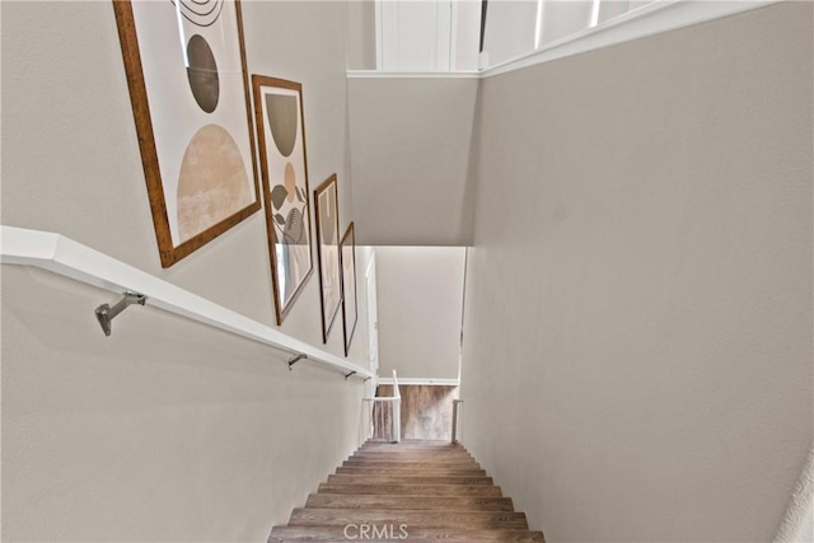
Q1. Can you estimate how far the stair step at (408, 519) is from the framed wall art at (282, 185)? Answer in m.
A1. approximately 1.39 m

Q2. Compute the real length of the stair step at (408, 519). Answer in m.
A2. approximately 0.94 m

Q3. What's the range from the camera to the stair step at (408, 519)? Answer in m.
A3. approximately 2.21 m

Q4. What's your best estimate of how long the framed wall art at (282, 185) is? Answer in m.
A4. approximately 0.91 m

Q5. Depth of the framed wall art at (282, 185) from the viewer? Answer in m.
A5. approximately 2.05 m

